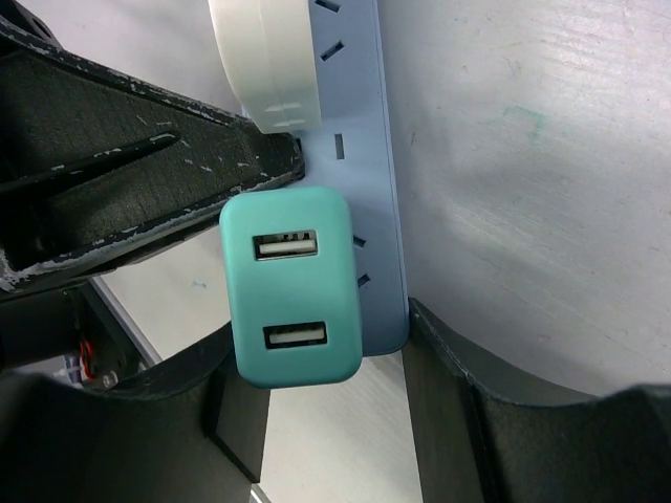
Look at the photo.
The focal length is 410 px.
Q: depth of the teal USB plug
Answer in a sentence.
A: By my estimate, the teal USB plug is 84mm from the camera.
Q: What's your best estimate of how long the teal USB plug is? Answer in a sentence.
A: The real-world length of the teal USB plug comes to approximately 41mm.
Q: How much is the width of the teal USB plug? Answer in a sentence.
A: The real width of the teal USB plug is roughly 26mm.
